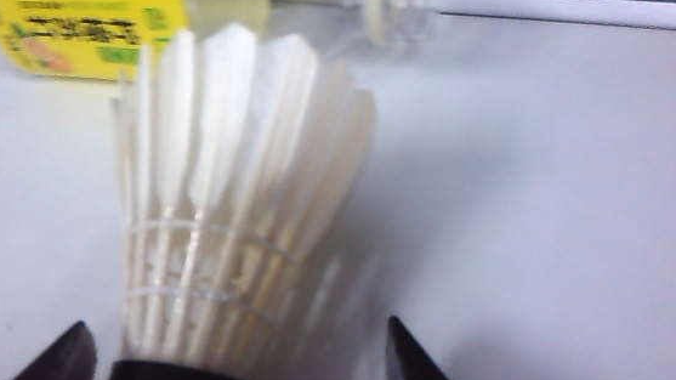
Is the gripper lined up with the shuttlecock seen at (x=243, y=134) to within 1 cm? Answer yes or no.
no
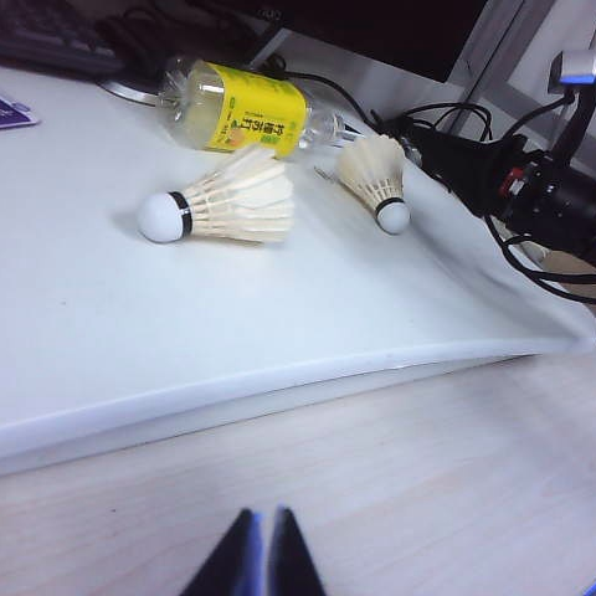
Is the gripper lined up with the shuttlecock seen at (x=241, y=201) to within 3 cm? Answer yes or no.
no
